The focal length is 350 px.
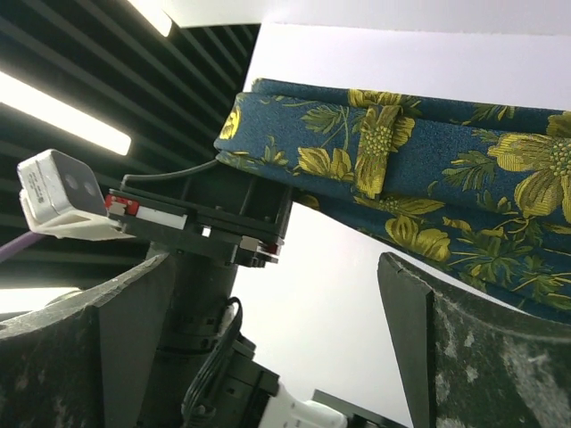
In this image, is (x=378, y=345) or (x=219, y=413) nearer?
(x=219, y=413)

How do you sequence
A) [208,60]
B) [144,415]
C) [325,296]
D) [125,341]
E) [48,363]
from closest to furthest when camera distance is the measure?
[48,363] < [125,341] < [144,415] < [325,296] < [208,60]

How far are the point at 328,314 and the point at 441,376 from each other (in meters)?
0.721

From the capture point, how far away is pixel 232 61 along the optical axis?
282.5 cm

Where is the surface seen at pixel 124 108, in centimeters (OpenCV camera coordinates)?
(-94.2, -62.2, 199.3)

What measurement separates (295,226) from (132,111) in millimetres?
1658

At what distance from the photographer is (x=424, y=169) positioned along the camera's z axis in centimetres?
17.0

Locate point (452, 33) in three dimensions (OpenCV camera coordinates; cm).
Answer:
(37.1, -41.3, 78.0)

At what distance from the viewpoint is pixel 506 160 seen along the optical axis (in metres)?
0.157

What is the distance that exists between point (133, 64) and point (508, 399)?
230.7 cm

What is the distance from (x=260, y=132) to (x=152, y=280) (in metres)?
0.109

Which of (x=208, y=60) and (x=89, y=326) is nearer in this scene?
(x=89, y=326)

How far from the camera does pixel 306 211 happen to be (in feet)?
2.744

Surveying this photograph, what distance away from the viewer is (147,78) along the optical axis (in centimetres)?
208.9

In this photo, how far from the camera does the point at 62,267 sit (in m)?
1.923

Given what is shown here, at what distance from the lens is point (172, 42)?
2.206m

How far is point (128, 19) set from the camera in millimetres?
1880
